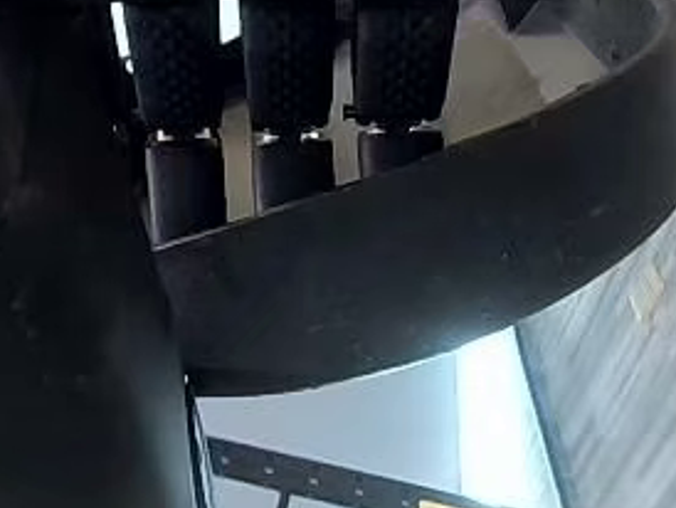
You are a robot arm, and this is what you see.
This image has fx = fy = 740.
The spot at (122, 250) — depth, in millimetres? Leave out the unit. 67
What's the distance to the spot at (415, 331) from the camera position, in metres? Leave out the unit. 0.102
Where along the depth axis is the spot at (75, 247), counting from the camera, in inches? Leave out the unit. 2.4
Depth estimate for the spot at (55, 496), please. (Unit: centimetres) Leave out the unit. 7.1
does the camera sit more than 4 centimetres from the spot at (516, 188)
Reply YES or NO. YES.
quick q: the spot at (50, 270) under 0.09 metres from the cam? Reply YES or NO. YES.
